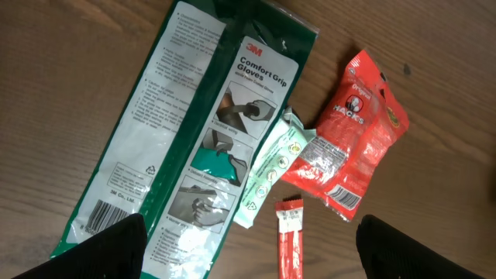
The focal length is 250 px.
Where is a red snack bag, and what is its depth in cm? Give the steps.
Position in the image: (362, 124)
Edge pixels: (316, 195), (386, 82)
Apparent span = √((386 - 316)² + (195 - 82)²) = 133 px
Actual span ≈ 15.3 cm
Depth = focal length × actual span / apparent span = 250 × 15.3 / 133 = 28.8 cm
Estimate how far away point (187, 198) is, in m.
0.227
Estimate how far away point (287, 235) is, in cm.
28.8
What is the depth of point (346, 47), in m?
0.296
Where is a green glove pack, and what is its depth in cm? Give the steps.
Position in the image: (226, 59)
Edge pixels: (123, 111), (249, 171)
Apparent span = √((249 - 123)² + (171 - 111)²) = 140 px
Actual span ≈ 12.7 cm
Depth = focal length × actual span / apparent span = 250 × 12.7 / 140 = 22.7 cm
